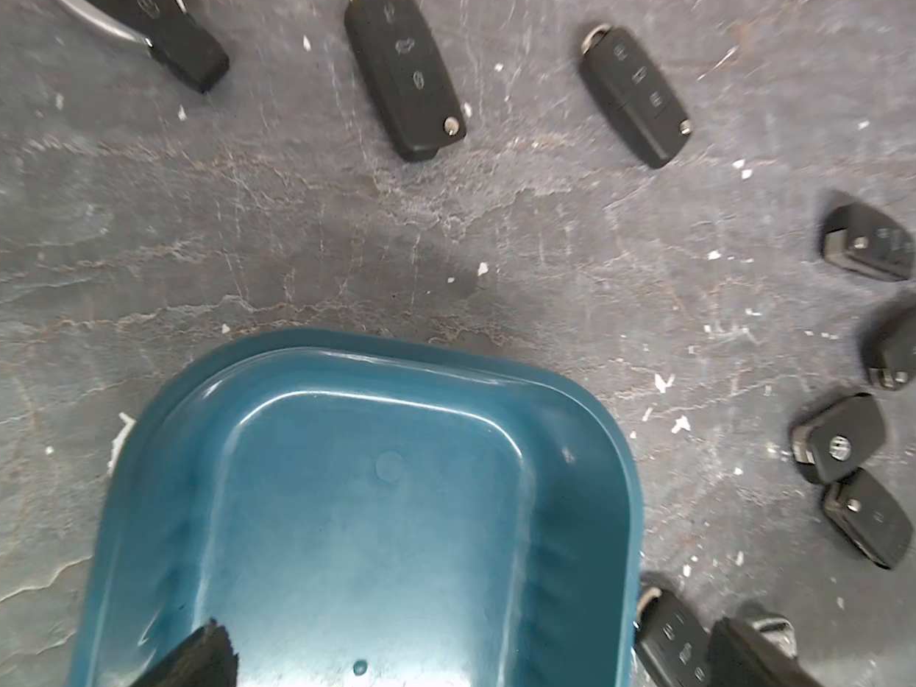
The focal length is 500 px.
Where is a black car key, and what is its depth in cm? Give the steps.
Location: (630, 90)
Endpoints: (590, 32), (675, 155)
Size in pixels = sqrt((675 - 590)^2 + (155 - 32)^2) = 150 px
Real size: about 7.0 cm
Distance from the camera = focal length * real size / size in pixels = 500 * 7.0 / 150 = 23.3 cm
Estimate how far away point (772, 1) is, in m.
0.290
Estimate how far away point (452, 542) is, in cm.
22.2
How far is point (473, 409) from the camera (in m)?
0.225
